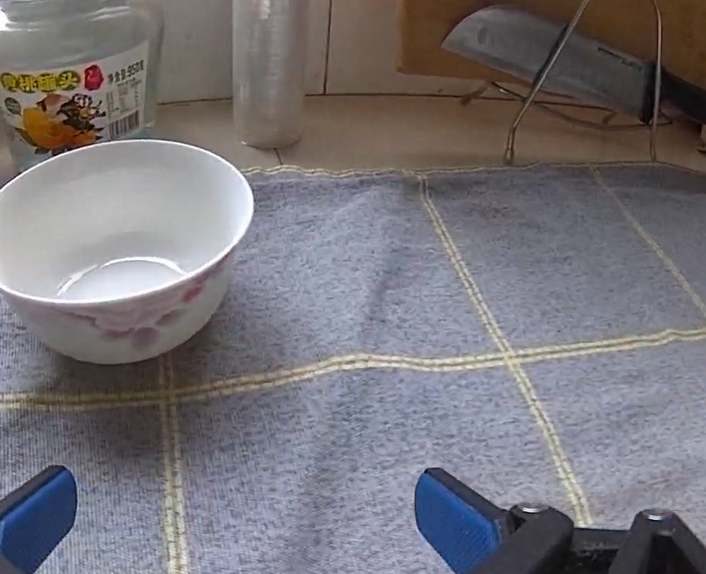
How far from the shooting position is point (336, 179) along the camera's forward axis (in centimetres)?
32.9

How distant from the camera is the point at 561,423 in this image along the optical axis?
23.1 cm

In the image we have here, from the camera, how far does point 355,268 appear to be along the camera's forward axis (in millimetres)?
275

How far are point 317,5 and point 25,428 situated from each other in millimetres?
350

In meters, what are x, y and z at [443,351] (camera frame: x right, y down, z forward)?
(0.040, 0.028, 0.252)

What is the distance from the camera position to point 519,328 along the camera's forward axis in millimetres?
270

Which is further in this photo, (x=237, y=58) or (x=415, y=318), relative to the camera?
(x=237, y=58)

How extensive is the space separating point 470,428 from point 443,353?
0.040m

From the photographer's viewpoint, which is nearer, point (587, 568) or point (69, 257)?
point (587, 568)

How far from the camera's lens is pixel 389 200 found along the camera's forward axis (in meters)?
0.324

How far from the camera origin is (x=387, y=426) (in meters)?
0.214

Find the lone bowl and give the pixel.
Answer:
(114, 259)

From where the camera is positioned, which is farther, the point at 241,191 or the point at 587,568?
the point at 241,191

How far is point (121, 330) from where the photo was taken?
0.609ft

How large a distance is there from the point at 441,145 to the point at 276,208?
0.150m

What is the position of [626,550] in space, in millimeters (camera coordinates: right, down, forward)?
(47, 41, 80)

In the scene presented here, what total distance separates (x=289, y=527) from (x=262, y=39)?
0.899 feet

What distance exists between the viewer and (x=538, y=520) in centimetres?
9.4
